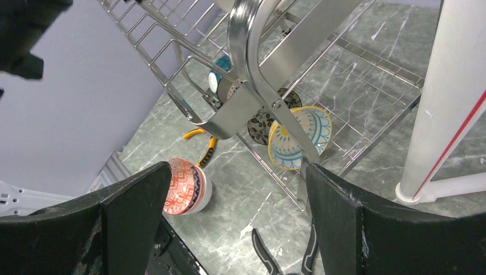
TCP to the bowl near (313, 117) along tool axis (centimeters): 22.4
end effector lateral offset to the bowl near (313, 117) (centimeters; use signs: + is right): 11.9
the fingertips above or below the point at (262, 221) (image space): above
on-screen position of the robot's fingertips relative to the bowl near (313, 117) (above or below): below
